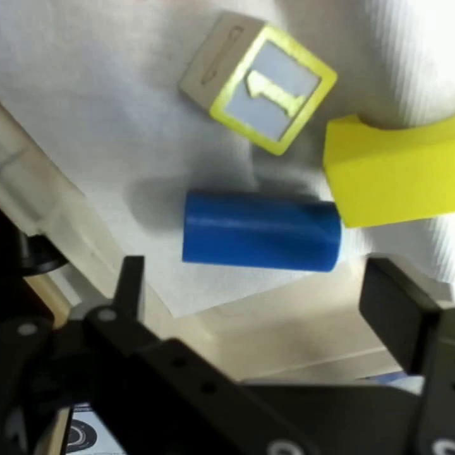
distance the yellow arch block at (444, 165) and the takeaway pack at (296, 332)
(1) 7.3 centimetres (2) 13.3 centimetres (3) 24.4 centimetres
(2)
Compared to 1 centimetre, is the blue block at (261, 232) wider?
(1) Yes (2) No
(1)
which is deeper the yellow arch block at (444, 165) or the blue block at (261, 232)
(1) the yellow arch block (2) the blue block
(2)
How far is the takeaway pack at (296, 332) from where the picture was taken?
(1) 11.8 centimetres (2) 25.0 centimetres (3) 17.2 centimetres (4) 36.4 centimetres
(2)
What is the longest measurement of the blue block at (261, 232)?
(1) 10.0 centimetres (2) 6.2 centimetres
(2)
